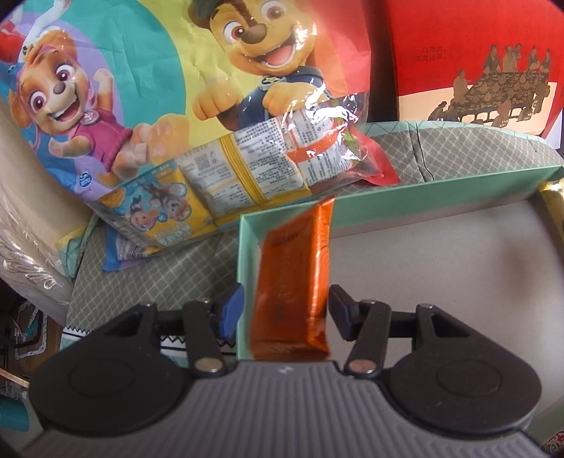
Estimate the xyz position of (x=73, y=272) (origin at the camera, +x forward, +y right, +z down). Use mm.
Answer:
(345, -372, 81)

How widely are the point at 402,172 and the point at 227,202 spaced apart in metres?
0.204

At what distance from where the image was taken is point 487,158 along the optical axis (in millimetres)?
263

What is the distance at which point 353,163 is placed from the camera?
263 millimetres

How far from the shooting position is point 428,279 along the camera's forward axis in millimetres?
204

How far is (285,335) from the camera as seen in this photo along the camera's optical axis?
0.422ft

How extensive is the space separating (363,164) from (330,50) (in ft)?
0.414

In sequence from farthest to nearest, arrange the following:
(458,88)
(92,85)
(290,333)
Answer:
(458,88), (92,85), (290,333)

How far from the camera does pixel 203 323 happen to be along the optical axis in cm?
8.1

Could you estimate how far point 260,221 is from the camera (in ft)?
0.734

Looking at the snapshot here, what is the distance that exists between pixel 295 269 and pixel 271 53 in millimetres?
172

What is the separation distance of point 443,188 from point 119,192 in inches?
11.98

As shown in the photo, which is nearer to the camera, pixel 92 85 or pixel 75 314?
pixel 92 85

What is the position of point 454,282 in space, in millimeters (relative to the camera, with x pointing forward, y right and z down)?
(196, 152, 51)

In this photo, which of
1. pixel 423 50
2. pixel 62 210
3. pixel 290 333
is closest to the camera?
pixel 290 333

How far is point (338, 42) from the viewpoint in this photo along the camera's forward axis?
186 mm

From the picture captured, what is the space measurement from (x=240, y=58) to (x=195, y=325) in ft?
0.650

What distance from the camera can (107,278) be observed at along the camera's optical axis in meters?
0.285

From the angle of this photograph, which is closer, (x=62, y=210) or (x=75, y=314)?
(x=75, y=314)

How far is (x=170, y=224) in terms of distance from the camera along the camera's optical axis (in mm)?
252

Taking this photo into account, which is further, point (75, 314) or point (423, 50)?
point (75, 314)

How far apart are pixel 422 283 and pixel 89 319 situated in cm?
38.2

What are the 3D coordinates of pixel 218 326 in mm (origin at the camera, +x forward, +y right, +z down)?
(96, -26, 39)
